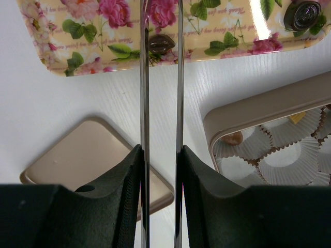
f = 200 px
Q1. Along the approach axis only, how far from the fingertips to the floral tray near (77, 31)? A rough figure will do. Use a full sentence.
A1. The approach depth from the fingertips to the floral tray near (77, 31) is about 5 in.

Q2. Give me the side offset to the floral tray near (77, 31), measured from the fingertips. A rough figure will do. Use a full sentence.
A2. With respect to the gripper tips, the lateral displacement of the floral tray near (77, 31) is 4 in left.

